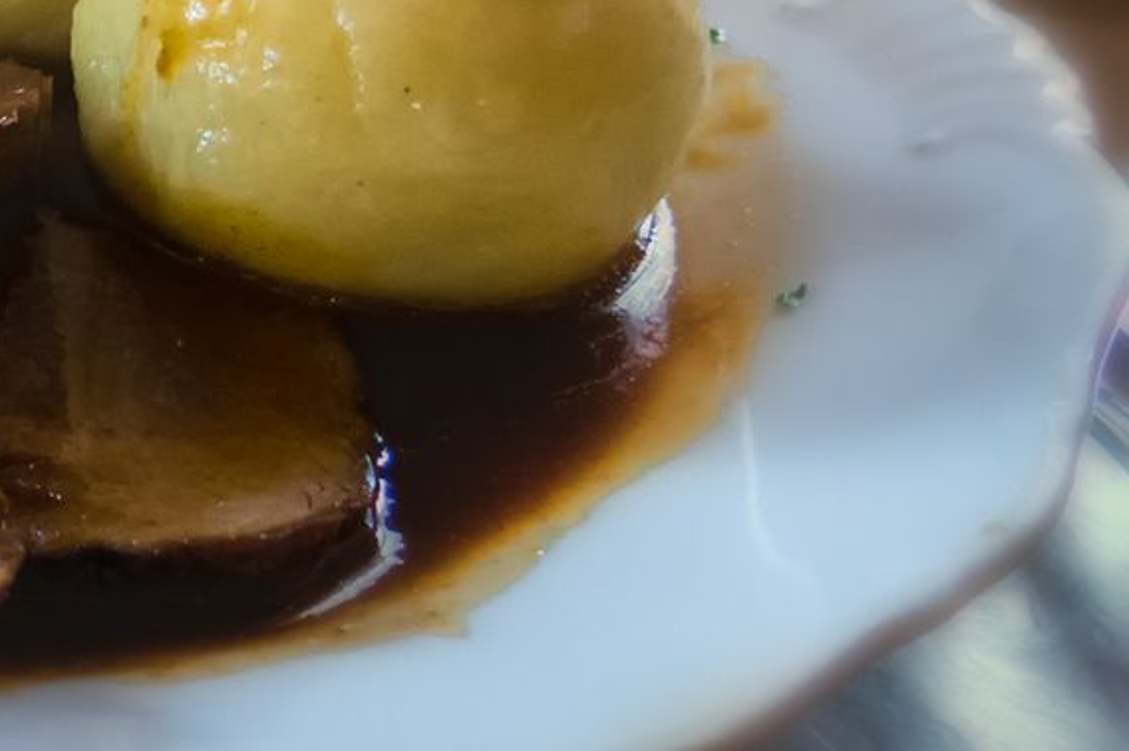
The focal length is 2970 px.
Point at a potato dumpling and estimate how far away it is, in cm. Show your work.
Location: (388, 54)
Edges: (78, 12), (698, 102)
Apparent size = sqrt((698 - 78)**2 + (102 - 12)**2) = 626 px
Real size ~ 7.1 cm
Distance from the camera = focal length * real size / apparent size = 2970 * 7.1 / 626 = 33.7 cm
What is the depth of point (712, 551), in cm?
29.4
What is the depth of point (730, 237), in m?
0.353
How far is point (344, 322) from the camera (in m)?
0.338
